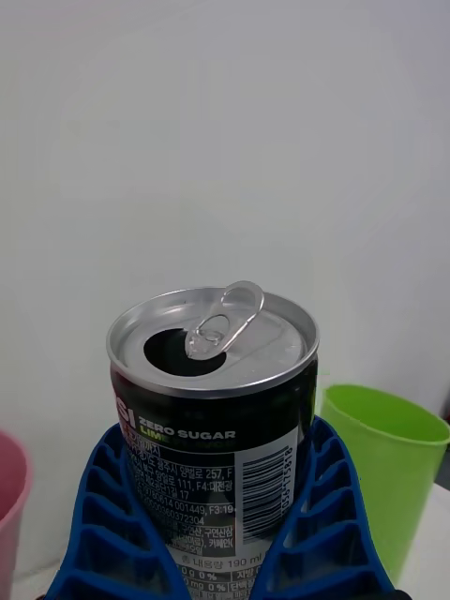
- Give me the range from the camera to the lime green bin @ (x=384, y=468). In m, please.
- 0.429 metres from the camera.
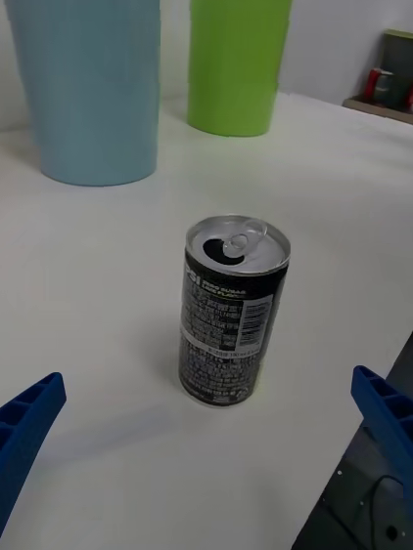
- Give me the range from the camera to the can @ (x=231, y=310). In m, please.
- 0.183 metres from the camera.
